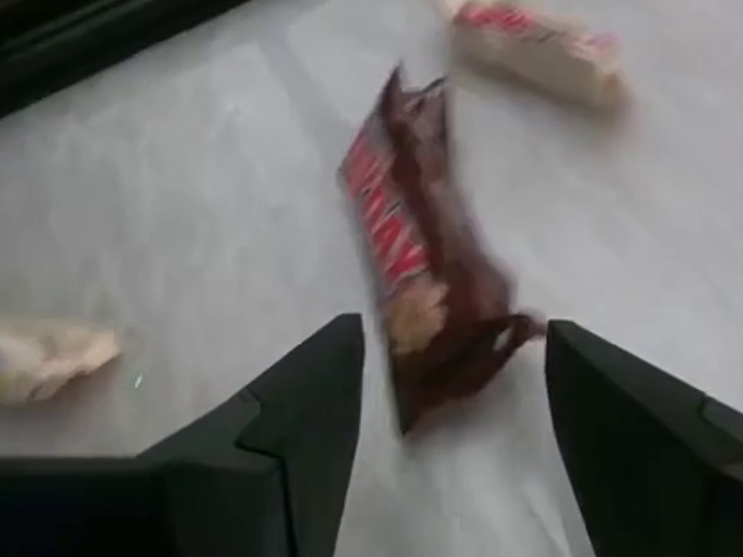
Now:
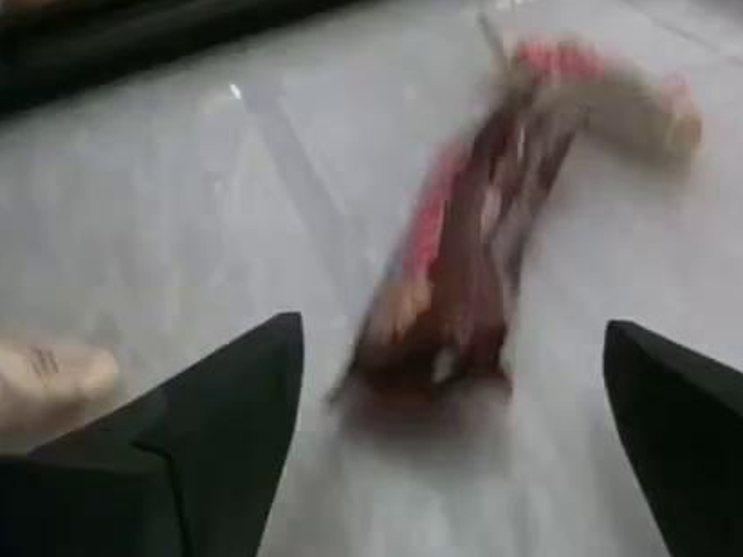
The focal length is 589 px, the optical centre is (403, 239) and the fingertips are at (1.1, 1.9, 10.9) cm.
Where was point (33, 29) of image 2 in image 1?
[15, 21]
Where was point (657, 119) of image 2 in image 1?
[587, 77]
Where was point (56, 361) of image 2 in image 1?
[60, 345]
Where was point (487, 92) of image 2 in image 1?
[444, 50]
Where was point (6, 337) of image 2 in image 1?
[19, 330]
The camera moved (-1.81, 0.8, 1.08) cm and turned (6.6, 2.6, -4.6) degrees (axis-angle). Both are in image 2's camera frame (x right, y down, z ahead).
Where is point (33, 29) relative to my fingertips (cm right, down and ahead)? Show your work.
Match in image 1: (15, 21)
Lens distortion: small
Corrected for the turn = (15, 21) rotated by (-6.6, -2.6, 4.6) degrees = (8, 59)
Parallax in y = 59 - 29 = 30 px
Pixels from centre = 59 - 239 = -180 px
Depth = (focal length * move down - pixels from centre * move ahead) / parallax = (589 * 0.8 - (-180) * 1.08) / 30 = (471.2 - (-194.4)) / 30 = 665.6 / 30 = 22.2 cm
Right of the camera ≈ -14.1 cm
Down from the camera ≈ -8.0 cm
From the fingertips = (right, down, depth) - fingertips = (-14.1, -8.0, 22.2) - (1.1, 1.9, 10.9) = (-15.2, -9.9, 11.3) cm
Between the fingers? no
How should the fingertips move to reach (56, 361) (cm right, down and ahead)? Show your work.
Match in image 1: (60, 345)
Lens distortion: small
Corrected for the turn = (60, 345) rotated by (-6.6, -2.6, 4.6) degrees = (3, 390)
Parallax in x = 3 - 56 = -53 px
Pixels from centre = 3 - 403 = -400 px
Depth = (focal length * move right - pixels from centre * move ahead) / parallax = (589 * (-1.81) - (-400) * 1.08) / (-53) = (-1066.09 - (-432)) / (-53) = -634.09 / (-53) = 12.0 cm
Right of the camera = (x - centre x) * depth / focal length = (56 - 403) * 12.0 / 589 = -7.1 cm
Down from the camera = (y - centre y) * depth / focal length = (361 - 239) * 12.0 / 589 = 2.5 cm
From the fingertips = (right, down, depth) - fingertips = (-7.1, 2.5, 12.0) - (1.1, 1.9, 10.9) = (-8.2, 0.6, 1.1) cm
Between the fingers? no
